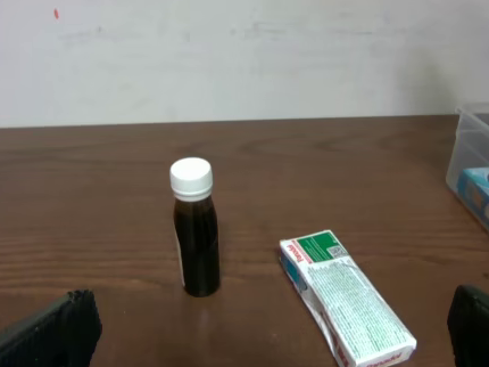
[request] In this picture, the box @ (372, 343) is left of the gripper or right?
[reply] Right for the box @ (372, 343).
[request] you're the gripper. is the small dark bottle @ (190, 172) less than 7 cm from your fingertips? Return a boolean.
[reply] false
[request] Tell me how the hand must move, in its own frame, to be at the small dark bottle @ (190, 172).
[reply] It's 2.0 in left, 1.6 in down and 6.4 in forward in the gripper's frame.
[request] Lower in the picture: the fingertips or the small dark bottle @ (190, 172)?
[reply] In the picture, the fingertips appear lower than the small dark bottle @ (190, 172).
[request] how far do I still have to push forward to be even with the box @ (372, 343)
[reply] 3.8 in along the approach axis.
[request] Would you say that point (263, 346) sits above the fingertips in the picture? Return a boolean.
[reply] False.
